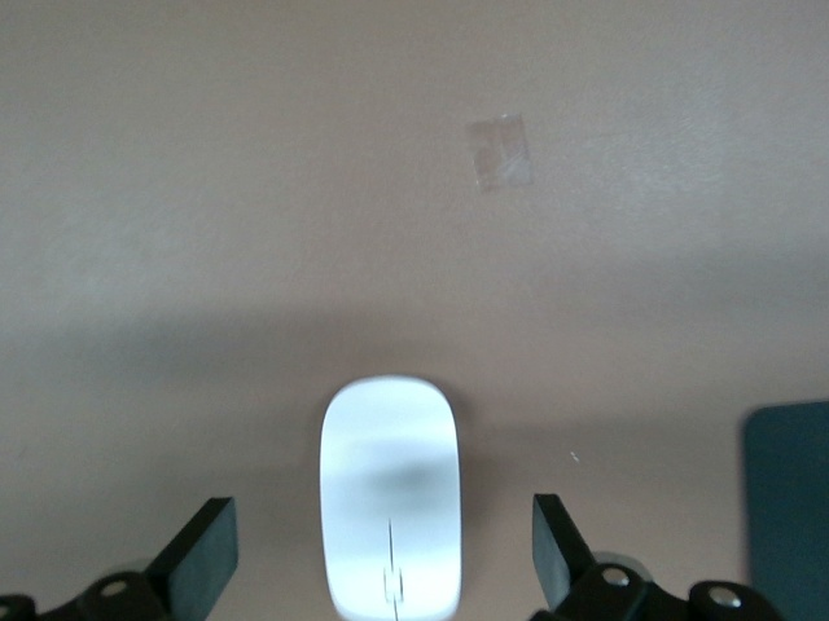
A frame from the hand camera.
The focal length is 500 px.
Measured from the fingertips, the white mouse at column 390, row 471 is 4.3cm away.
